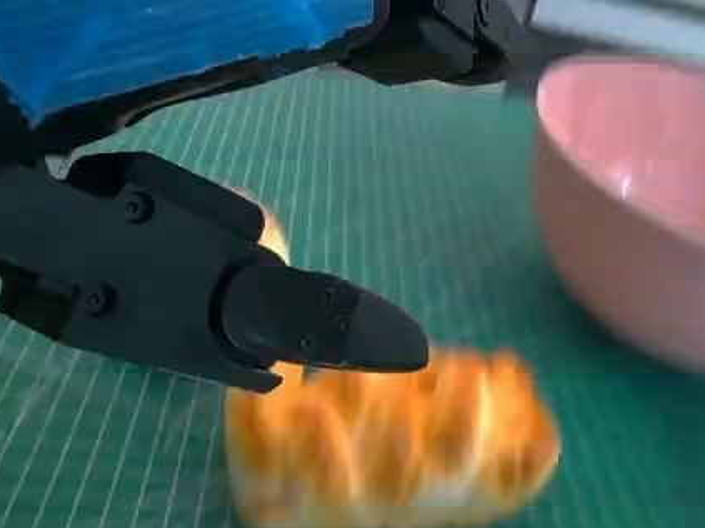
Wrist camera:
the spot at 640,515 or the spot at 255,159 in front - the spot at 640,515
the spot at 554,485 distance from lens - 24.1cm
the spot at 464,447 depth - 19.2cm
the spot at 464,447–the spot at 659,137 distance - 25.9cm
